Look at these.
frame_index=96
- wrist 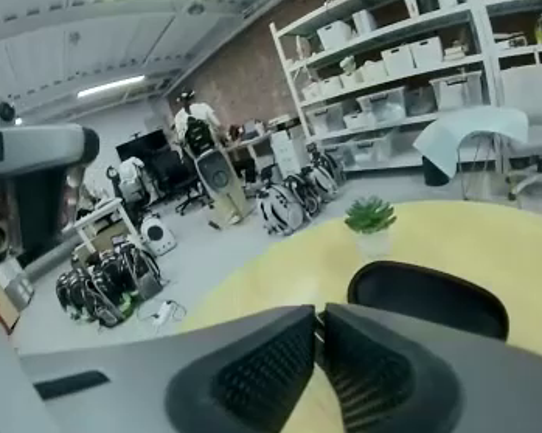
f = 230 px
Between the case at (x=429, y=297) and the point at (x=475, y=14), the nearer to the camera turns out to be the case at (x=429, y=297).
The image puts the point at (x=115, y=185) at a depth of 3.04m.
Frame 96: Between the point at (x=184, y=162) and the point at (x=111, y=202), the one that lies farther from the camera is the point at (x=184, y=162).
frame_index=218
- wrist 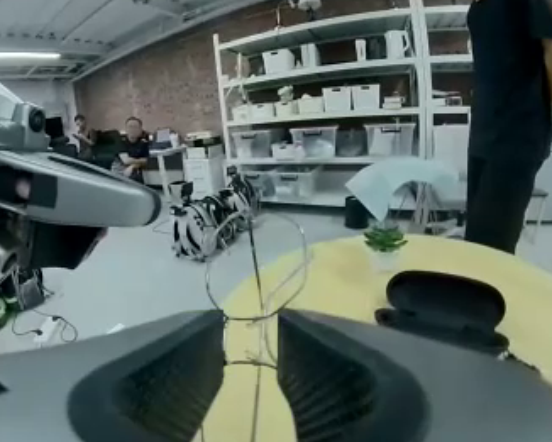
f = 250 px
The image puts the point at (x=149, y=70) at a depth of 3.40m.
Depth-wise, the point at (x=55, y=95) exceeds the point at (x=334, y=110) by 1.71m.
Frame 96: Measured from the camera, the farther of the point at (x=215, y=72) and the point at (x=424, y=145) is the point at (x=215, y=72).
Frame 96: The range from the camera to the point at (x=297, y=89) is 2.59m.
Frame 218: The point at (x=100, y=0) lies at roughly 2.05m from the camera.
